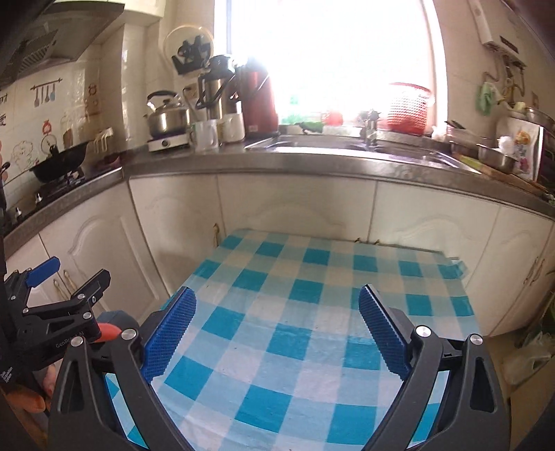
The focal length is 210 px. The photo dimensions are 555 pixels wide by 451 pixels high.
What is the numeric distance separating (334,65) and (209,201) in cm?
86.9

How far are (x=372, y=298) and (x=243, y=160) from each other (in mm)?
447

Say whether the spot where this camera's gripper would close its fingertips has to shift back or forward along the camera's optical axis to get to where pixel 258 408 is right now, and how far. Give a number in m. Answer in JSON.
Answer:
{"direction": "forward", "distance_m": 0.061}

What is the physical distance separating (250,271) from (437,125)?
1.095m

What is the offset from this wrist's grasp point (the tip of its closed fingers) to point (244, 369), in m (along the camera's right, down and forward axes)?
(-0.048, 0.153, 0.113)

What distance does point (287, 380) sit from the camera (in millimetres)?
228

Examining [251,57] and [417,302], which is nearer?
[417,302]

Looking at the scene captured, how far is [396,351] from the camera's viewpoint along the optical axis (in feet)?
0.226

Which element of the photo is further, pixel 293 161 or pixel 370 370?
pixel 293 161

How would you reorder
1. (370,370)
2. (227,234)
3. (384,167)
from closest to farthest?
(370,370), (384,167), (227,234)

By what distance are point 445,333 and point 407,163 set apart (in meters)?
0.342

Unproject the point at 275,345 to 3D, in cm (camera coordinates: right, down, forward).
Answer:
(-0.5, 16.8, 27.9)

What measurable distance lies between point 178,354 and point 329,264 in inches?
13.49

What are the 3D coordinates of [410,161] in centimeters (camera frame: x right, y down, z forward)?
(29.0, -15.2, 39.1)

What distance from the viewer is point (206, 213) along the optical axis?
0.609m

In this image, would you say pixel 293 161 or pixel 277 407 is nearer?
pixel 277 407

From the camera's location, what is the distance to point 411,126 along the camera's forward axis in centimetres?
71.3

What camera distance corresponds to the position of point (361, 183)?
17.73 inches

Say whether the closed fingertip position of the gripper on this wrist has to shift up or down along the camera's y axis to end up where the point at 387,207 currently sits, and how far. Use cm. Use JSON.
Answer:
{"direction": "up", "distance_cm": 8.9}

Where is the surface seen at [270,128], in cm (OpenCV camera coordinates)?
(-3.6, -41.5, 80.5)

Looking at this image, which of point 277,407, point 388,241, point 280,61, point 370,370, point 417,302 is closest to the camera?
point 277,407

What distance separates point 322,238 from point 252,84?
0.648m

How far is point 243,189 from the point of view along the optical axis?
1.767 feet

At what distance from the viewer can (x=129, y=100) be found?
0.740 meters

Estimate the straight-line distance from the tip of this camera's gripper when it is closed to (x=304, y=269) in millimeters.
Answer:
313

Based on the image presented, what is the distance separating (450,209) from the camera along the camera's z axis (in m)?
0.405

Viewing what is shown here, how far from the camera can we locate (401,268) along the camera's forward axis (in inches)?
16.28
